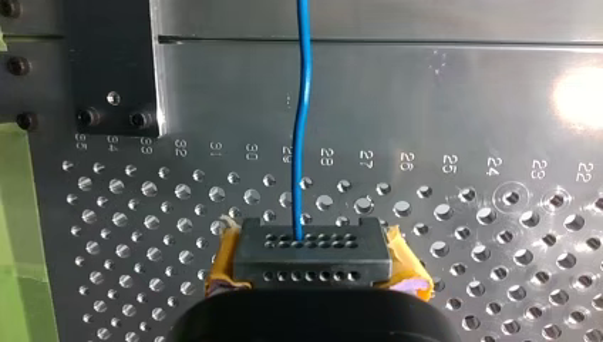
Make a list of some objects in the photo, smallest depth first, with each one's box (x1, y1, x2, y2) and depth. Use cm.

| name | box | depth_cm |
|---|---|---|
| black metal bracket | [64, 0, 162, 137] | 22.0 |
| black screw | [129, 113, 152, 130] | 22.6 |
| black screw | [77, 107, 101, 127] | 23.1 |
| black screw | [6, 57, 31, 76] | 23.6 |
| black screw | [16, 113, 38, 131] | 24.2 |
| green tape | [0, 124, 58, 342] | 28.1 |

